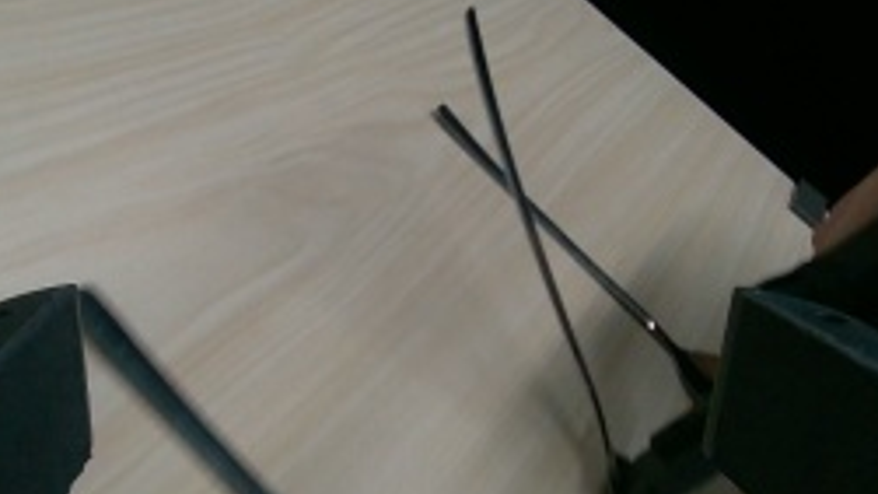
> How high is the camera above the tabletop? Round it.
16 cm.
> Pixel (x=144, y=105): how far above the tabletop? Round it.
0 cm.
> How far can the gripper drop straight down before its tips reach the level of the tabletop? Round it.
8 cm.
